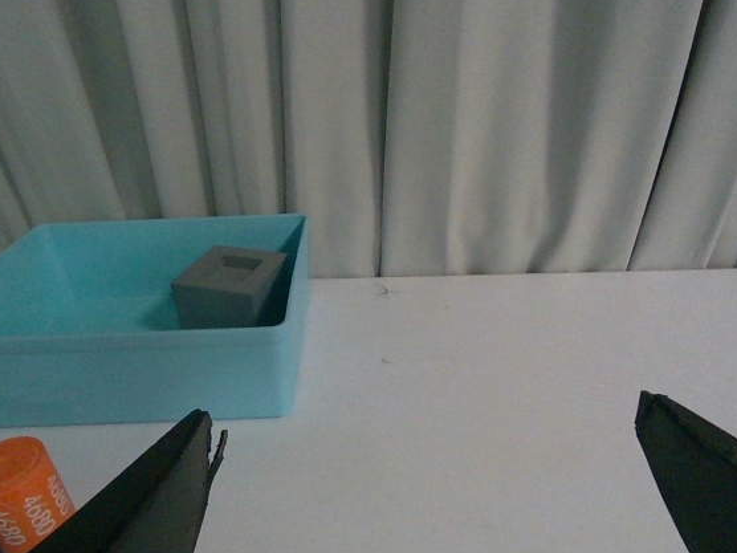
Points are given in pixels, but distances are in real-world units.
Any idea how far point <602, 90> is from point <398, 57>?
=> Just about 22.4 centimetres.
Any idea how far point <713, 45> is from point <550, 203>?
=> Just about 22.4 centimetres.
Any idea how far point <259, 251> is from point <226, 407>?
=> Just about 18.3 centimetres.
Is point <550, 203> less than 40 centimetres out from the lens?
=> no
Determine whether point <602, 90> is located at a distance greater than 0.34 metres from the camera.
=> yes
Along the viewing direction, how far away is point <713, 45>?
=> Maybe 54.7 centimetres.
